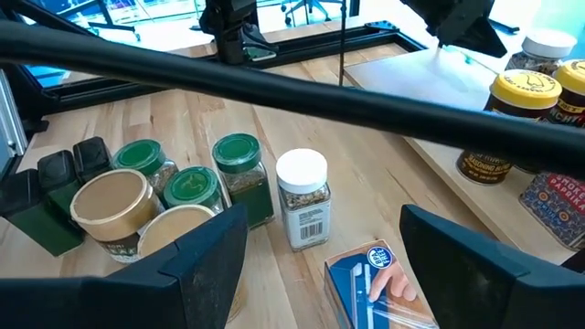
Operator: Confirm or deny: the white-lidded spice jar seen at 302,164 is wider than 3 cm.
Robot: yes
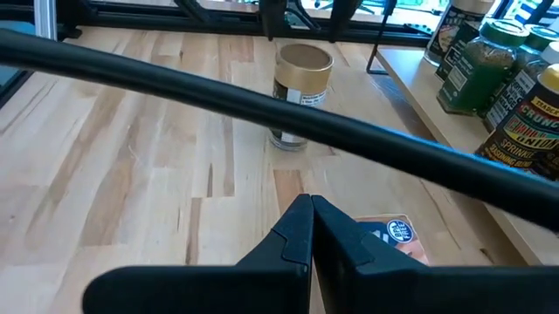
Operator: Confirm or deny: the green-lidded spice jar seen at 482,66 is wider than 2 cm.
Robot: yes
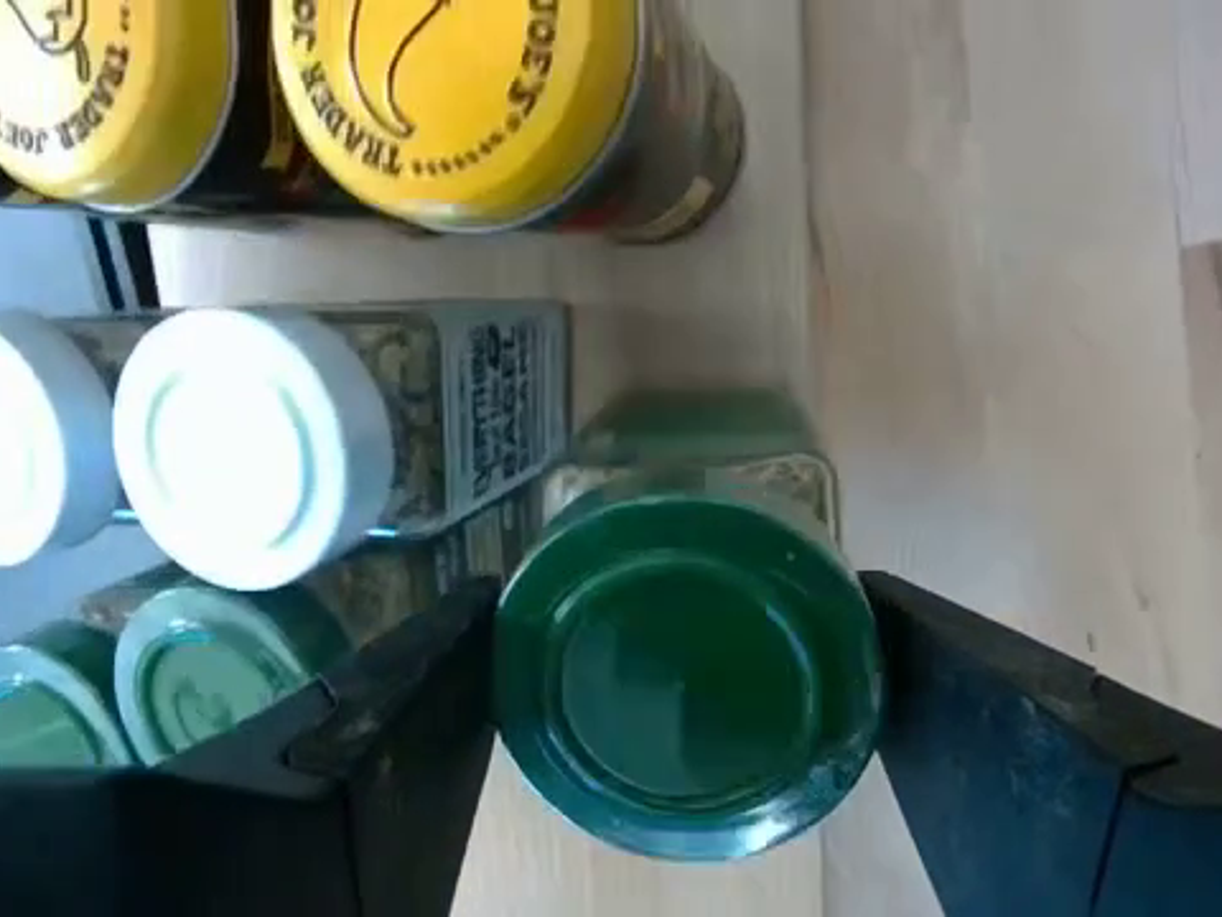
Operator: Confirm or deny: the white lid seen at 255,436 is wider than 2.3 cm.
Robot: yes
